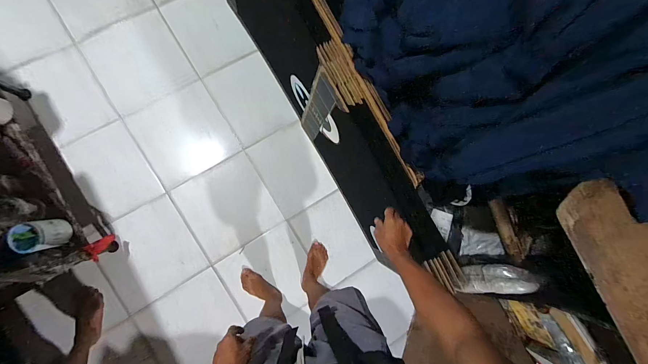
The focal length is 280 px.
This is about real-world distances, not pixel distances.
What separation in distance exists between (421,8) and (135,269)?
147.9cm

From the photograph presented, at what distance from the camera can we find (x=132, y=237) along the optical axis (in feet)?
4.163

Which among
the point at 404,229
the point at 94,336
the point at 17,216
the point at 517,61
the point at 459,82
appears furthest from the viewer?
the point at 94,336

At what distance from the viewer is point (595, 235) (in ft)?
1.981

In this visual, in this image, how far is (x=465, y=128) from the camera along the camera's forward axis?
1.899 ft

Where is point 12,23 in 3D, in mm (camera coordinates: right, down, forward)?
(-1458, -740, 1298)

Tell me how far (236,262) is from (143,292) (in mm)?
429

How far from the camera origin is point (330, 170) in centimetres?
138.2

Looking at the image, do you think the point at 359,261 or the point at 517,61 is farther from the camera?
the point at 359,261

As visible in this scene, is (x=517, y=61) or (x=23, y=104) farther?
(x=23, y=104)

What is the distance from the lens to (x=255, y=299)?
51.50 inches

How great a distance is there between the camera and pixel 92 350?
118.0 centimetres

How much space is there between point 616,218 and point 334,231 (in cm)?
99.2

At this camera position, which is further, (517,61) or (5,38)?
(5,38)

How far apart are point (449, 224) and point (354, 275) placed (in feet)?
1.685

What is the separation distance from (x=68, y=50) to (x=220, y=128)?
842mm

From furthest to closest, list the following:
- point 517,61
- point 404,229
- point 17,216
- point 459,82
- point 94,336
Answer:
point 94,336
point 17,216
point 404,229
point 459,82
point 517,61

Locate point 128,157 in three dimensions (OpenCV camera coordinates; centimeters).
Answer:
(-89.8, -11.4, 127.4)

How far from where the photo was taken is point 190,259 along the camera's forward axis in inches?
51.47

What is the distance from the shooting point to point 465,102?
0.562 meters

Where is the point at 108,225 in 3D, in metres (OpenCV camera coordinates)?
(-0.971, 0.197, 1.250)

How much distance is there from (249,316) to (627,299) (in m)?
1.277

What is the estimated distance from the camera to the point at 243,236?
1.341 metres
